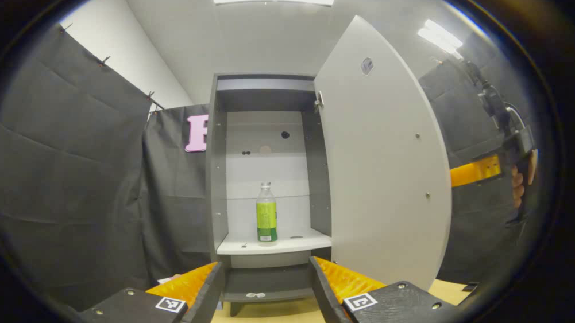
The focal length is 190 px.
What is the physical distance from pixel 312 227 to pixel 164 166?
106.1cm

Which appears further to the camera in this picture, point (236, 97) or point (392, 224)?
point (236, 97)

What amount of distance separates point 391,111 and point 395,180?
0.14 meters

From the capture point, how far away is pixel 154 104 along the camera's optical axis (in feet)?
4.38

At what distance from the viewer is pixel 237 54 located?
2118 millimetres

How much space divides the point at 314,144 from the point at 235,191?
16.46 inches

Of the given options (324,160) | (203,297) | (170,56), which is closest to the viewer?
(203,297)

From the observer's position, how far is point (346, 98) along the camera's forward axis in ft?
1.43

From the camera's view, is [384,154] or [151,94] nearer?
[384,154]

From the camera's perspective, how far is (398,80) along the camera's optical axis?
0.24m

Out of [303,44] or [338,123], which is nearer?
[338,123]

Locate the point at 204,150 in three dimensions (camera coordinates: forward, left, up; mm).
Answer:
(1205, 589, 91)

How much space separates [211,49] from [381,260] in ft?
9.29

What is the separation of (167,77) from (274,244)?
2828 mm

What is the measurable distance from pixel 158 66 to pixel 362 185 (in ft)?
9.06

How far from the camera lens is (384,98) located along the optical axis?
295mm

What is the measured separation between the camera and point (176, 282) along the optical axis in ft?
0.28

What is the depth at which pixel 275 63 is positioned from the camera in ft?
7.86

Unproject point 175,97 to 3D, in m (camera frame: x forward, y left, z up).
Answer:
(2.293, 1.692, 1.147)

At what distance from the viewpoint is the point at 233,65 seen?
7.630 feet

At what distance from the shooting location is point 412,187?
0.24 m

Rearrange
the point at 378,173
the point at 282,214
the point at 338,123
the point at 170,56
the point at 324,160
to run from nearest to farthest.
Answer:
1. the point at 378,173
2. the point at 338,123
3. the point at 324,160
4. the point at 282,214
5. the point at 170,56

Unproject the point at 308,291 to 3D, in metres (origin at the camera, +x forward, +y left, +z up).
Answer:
(0.482, -0.093, -0.504)
